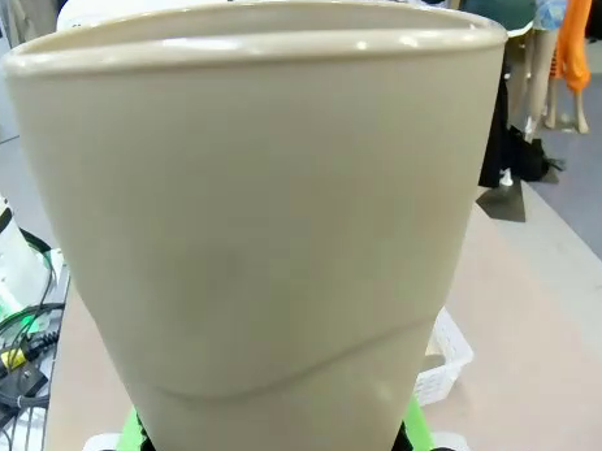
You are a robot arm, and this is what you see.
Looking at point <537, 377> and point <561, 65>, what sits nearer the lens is point <537, 377>.
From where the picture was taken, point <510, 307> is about 48.5 cm away.
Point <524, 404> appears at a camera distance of 39.1 cm.
